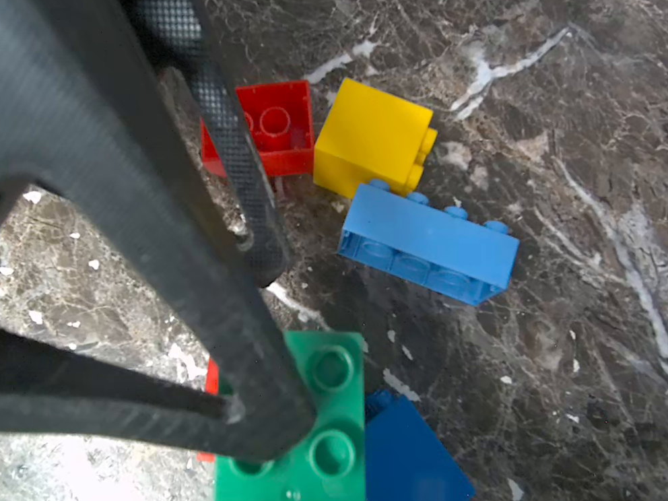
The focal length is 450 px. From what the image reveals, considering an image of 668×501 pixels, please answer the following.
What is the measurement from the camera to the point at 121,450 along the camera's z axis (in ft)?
0.578

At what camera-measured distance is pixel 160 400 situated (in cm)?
7.2

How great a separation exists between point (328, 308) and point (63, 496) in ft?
0.442

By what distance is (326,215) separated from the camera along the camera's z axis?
0.211 metres

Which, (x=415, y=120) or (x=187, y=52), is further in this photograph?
(x=415, y=120)

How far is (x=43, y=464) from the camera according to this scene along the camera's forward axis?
17.2 centimetres

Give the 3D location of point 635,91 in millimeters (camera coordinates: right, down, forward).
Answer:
(138, -68, 238)

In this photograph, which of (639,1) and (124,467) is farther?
(639,1)

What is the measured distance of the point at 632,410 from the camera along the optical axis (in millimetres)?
198

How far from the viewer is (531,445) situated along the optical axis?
191 millimetres

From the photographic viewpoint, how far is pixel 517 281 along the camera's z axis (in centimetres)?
20.9

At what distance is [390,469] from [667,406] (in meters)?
0.126

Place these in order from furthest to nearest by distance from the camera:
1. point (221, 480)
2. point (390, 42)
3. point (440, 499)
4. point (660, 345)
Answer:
point (390, 42), point (660, 345), point (440, 499), point (221, 480)

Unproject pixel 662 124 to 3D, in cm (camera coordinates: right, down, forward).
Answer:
(14.9, -5.3, 23.5)

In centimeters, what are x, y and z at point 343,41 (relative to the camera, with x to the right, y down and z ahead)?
(0.2, -9.5, 23.6)

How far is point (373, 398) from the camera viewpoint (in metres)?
0.173

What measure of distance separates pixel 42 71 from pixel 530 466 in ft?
0.678

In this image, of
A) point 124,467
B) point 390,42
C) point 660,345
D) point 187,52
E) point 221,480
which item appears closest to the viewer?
point 221,480

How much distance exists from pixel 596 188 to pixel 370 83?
112mm

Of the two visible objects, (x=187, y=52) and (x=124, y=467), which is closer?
(x=187, y=52)

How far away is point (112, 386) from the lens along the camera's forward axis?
0.070 m

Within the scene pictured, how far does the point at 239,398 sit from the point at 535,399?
0.162 meters
